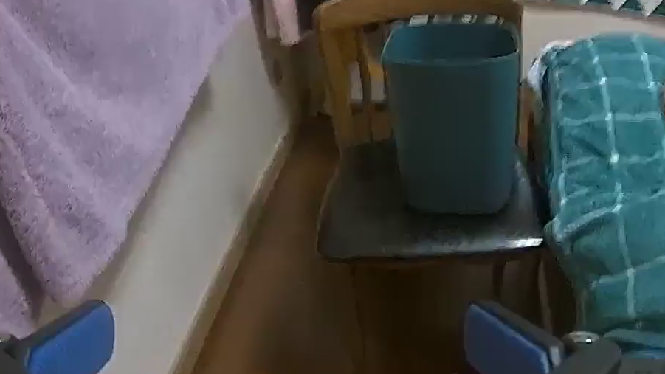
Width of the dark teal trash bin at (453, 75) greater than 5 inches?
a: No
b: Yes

b

